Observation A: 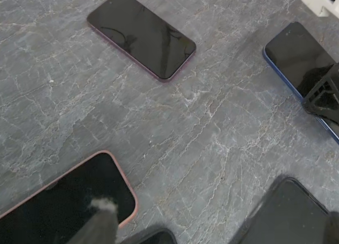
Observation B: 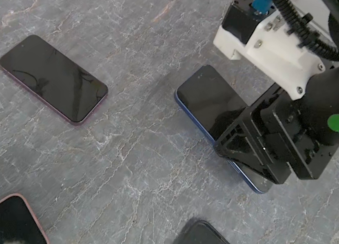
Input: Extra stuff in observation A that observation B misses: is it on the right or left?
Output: left
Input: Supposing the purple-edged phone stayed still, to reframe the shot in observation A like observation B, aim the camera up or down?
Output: up
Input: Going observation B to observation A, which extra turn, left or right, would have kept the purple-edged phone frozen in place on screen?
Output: right
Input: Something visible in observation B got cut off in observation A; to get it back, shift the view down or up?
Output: up
